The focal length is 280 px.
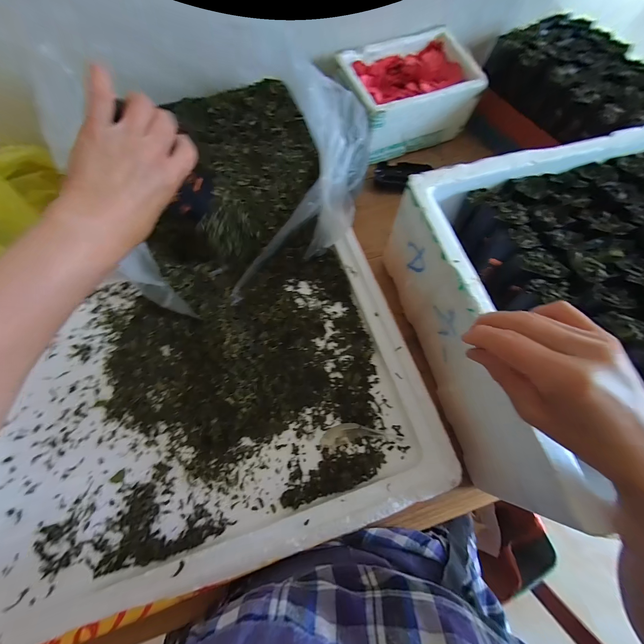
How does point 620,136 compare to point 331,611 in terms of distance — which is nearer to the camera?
point 331,611

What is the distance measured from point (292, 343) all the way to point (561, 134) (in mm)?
591

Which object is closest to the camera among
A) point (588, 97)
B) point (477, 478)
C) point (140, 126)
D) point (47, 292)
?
point (47, 292)

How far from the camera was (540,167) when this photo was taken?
34.2 centimetres

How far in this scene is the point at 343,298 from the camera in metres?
0.42

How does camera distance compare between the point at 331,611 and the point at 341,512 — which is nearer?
the point at 331,611

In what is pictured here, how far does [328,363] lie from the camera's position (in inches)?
15.34

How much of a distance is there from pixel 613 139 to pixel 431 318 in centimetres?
31.2

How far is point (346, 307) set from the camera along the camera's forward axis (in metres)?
0.42

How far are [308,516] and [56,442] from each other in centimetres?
33.1

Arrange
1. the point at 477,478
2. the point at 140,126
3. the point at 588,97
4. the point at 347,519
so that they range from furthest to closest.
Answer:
the point at 588,97, the point at 477,478, the point at 347,519, the point at 140,126

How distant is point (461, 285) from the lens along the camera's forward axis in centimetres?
27.6

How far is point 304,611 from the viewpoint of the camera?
0.20 metres

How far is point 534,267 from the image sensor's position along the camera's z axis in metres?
0.30

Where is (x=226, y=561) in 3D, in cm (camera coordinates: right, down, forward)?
(-9.9, 24.9, 28.7)

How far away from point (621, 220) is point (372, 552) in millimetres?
472

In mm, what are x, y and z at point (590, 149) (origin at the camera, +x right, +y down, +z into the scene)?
(328, -210, 336)

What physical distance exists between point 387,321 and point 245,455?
0.836 feet

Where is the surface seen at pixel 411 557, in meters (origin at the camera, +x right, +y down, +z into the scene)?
(0.098, 0.257, 0.300)

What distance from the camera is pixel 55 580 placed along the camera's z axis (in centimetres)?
29.6

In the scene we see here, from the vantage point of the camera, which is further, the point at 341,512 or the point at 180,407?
the point at 180,407

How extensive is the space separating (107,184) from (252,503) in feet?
1.15

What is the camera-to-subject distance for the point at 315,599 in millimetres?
208
